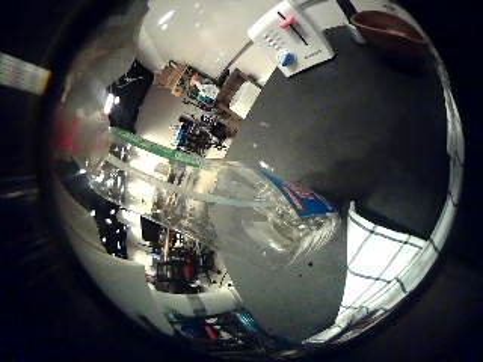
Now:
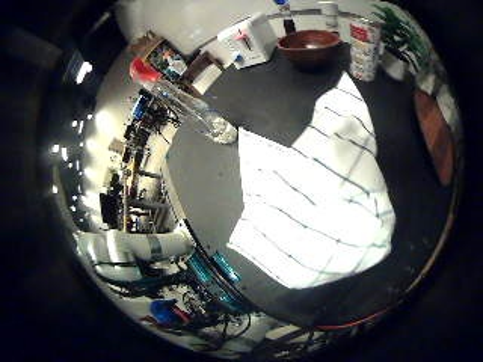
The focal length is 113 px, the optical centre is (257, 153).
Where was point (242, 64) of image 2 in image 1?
[293, 68]
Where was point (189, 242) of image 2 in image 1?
[239, 303]
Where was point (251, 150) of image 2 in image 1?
[372, 257]
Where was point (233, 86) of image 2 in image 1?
[291, 104]
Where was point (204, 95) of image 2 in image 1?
[247, 119]
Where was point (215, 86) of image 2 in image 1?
[259, 107]
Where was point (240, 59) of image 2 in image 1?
[290, 61]
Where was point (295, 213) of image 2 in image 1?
out of view
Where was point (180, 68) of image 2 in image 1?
[212, 92]
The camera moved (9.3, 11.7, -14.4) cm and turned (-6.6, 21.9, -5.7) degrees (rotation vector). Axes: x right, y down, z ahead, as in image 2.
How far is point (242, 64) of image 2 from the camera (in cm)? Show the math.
Same point in image 1: (293, 68)
Lens distortion: too large to triangulate
Estimated depth ≈ 40.8 cm
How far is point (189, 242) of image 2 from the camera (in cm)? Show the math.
Same point in image 1: (239, 303)
Lens distortion: too large to triangulate
Estimated depth ≈ 32.5 cm
